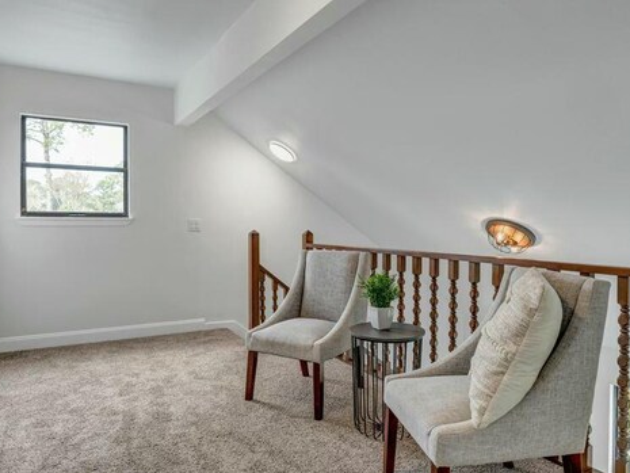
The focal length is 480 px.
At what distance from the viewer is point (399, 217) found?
14.6 ft

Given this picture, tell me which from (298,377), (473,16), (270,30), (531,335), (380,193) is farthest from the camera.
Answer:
(380,193)

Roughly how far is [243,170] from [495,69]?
3.29 m

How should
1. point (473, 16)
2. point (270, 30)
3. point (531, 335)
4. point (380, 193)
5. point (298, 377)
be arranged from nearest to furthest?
point (531, 335) < point (473, 16) < point (270, 30) < point (298, 377) < point (380, 193)

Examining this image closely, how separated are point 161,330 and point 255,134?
2.14 metres

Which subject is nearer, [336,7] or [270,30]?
[336,7]

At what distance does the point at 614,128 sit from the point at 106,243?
410 cm

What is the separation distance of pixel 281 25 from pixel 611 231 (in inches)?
90.5

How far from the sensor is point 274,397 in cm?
301

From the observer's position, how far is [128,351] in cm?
417

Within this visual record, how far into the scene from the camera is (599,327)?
1600 mm

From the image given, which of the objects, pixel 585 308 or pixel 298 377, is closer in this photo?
pixel 585 308

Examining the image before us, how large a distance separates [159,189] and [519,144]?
338 centimetres

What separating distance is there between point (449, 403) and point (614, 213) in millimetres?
1748

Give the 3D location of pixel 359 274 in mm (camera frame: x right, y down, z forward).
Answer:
(275, 233, 2949)

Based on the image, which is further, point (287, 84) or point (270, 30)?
point (287, 84)

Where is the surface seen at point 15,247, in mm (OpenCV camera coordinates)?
(-2549, 92, 4149)

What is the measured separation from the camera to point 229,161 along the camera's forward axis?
5.06 metres

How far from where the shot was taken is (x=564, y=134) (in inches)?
94.1

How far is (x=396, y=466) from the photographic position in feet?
7.01

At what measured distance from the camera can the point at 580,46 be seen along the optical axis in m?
1.92

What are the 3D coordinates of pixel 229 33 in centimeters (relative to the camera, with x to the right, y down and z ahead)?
(-59, -141, 333)

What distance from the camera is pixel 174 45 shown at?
3627 mm
